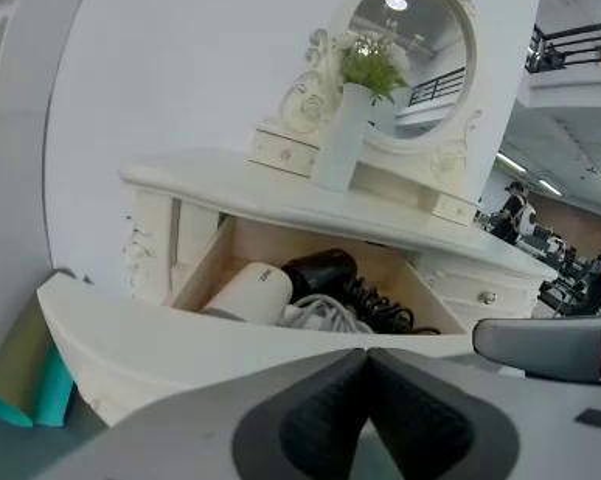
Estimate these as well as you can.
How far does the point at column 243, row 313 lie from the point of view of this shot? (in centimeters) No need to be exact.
Around 21 cm.

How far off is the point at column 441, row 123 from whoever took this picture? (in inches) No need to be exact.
Around 25 in.

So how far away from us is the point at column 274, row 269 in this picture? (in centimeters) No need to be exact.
Around 28 cm.

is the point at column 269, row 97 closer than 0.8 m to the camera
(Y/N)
Y.

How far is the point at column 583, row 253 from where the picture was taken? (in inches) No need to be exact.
Around 115 in.

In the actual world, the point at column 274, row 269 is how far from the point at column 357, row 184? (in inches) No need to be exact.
Around 19 in.

